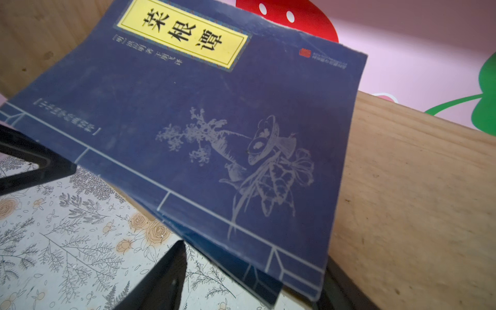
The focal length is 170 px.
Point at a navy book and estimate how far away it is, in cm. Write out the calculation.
Position in the image: (199, 102)
Endpoints: (152, 213), (280, 26)
Size in the image = √((280 - 152)² + (213 - 26)²) = 227 px
Physical size ≈ 13.0 cm
Depth = focal length · physical size / size in the image = 170 · 13.0 / 227 = 9.7 cm
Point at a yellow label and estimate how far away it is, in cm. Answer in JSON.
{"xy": [154, 20], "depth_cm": 11.9}
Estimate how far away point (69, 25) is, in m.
0.122
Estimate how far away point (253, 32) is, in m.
0.118
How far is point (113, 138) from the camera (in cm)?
8.7
